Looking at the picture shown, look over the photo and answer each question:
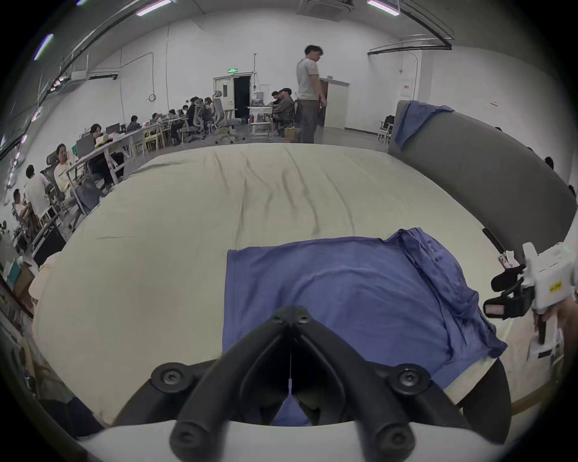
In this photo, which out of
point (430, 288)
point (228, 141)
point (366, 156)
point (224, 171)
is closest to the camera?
point (430, 288)

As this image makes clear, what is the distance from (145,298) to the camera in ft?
0.789

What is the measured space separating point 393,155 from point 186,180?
1.478m

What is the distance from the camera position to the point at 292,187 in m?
0.579

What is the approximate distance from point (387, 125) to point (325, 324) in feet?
23.329

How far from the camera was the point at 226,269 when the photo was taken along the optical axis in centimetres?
31.3

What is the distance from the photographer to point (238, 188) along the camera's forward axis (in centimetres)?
56.1

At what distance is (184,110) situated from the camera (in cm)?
350.7

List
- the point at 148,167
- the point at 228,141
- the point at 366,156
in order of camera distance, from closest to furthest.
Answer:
the point at 148,167 < the point at 366,156 < the point at 228,141

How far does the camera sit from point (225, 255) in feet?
1.120

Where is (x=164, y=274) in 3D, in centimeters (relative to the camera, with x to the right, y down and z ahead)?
(-25.8, 9.0, 28.9)

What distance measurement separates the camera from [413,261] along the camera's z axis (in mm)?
341

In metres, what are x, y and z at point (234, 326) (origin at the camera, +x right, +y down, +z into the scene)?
(-0.085, 0.147, 0.231)

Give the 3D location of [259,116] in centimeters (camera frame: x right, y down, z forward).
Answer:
(-63.3, -241.6, 305.2)

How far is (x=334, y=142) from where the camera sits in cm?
391.8

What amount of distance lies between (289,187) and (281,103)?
3.897 m

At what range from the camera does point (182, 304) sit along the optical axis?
249 millimetres

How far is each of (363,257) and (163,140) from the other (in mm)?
5455

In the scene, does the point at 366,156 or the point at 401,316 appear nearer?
the point at 401,316

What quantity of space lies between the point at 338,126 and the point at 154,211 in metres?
7.617

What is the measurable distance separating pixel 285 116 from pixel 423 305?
4.255m

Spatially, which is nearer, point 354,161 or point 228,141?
point 354,161
